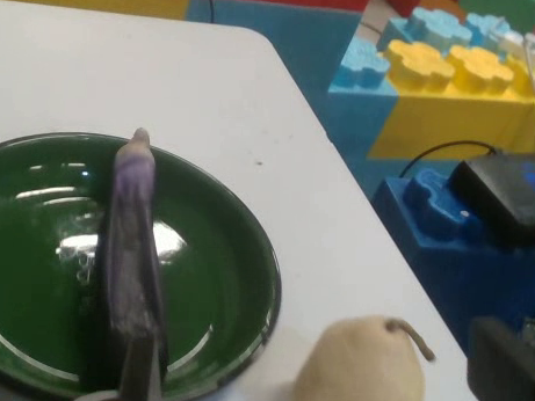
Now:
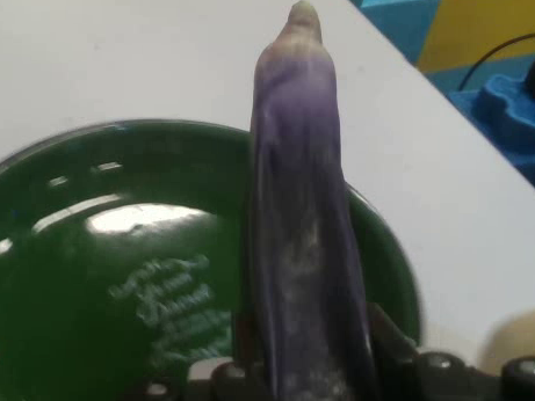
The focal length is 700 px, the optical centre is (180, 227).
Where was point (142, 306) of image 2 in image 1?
[80, 271]
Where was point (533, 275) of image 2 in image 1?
[380, 305]
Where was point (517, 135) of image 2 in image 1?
[434, 221]
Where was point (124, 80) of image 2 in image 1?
[103, 107]
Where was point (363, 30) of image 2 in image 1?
[302, 106]
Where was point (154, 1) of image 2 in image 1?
[141, 51]
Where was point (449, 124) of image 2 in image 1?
[349, 188]
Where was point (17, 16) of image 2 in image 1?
[28, 42]
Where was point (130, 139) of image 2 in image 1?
[97, 149]
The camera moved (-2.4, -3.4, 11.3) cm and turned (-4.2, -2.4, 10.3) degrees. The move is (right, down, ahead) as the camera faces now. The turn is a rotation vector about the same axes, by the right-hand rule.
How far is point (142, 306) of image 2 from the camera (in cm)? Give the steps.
Match in image 1: (80, 271)
Lens distortion: small
Corrected for the turn = (80, 271) rotated by (4.2, 2.4, -10.3) degrees = (115, 234)
Shift in y = 234 - 306 = -72 px
Pixels from centre = 234 - 227 = 7 px
Depth = (focal length × move down - pixels from centre × move ahead) / shift = (700 × (-3.4) - 7 × 11.3) / (-72) = (-2380 - 79.1) / (-72) = -2459.1 / (-72) = 34.2 cm
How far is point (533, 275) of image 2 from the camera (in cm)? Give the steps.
Match in image 1: (380, 305)
Lens distortion: small
Corrected for the turn = (380, 305) rotated by (4.2, 2.4, -10.3) degrees = (417, 214)
Shift in x = 417 - 533 = -116 px
Pixels from centre = 417 - 180 = 237 px
Depth = (focal length × move right - pixels from centre × move ahead) / shift = (700 × (-2.4) - 237 × 11.3) / (-116) = (-1680 - 2678.1) / (-116) = -4358.1 / (-116) = 37.6 cm
